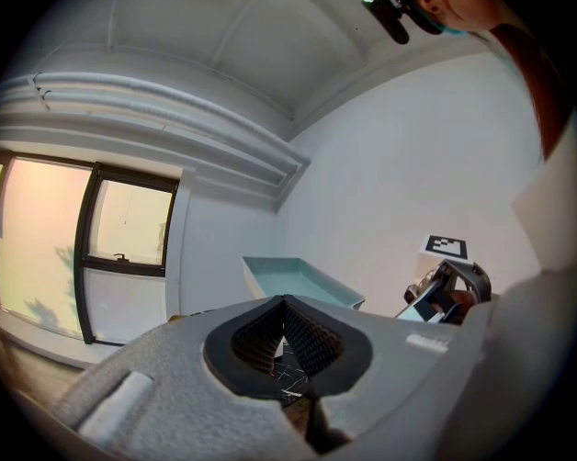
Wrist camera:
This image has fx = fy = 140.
Operator: Is the pan at x=297, y=276 located more distant from the camera compared to the point at x=272, y=202?
Robot: No
Operator: Based on this photo, what's the distance between the point at x=246, y=216 and the pan at x=297, y=276, in millimeters? Just the number.
Robot: 1192
Operator: Which has the larger depth value, the point at x=370, y=178 or the point at x=327, y=173?
Robot: point at x=327, y=173
Operator: At what distance from the camera does the point at x=246, y=216 appear, in millimeters? Just the number.
Robot: 1394
Operator: Find the distance between the point at x=380, y=300 and the camera. [millimeters] Just the number.
Robot: 696
Operator: how far is it the point at x=272, y=202 to the point at x=380, y=300
[millimeters] Just the number.
Robot: 1416
Operator: Are the camera and the point at x=385, y=152 separated by more than 500 millimeters?
Robot: Yes
